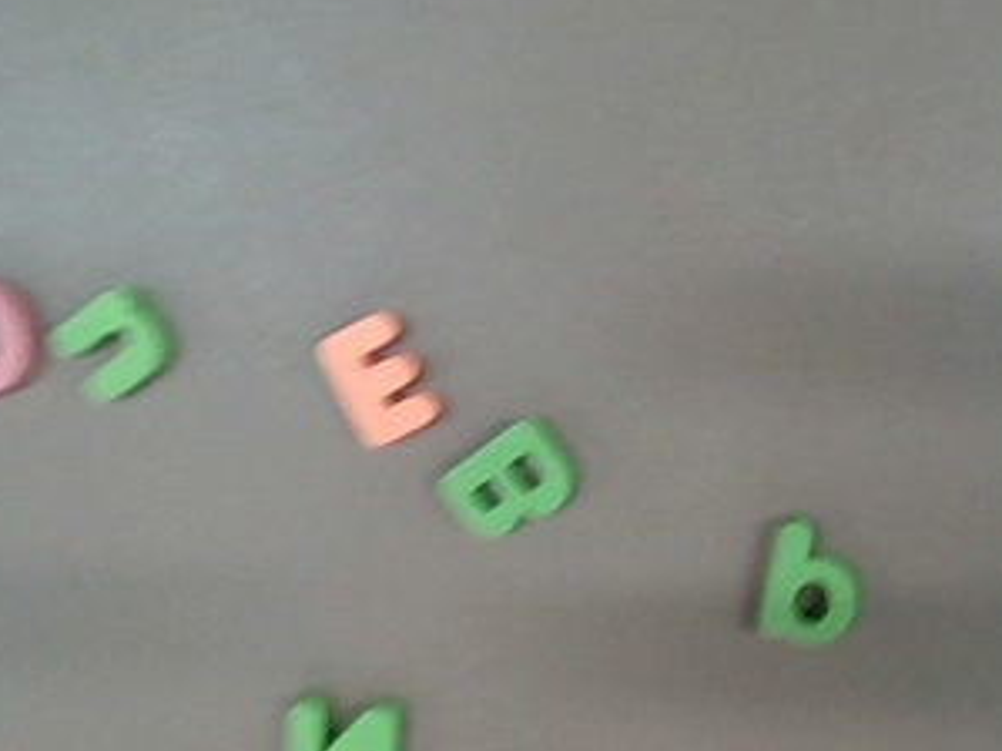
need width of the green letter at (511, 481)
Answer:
approximately 2.3 cm
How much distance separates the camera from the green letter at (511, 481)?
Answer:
approximately 34.7 cm
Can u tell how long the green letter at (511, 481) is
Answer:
approximately 3.3 cm
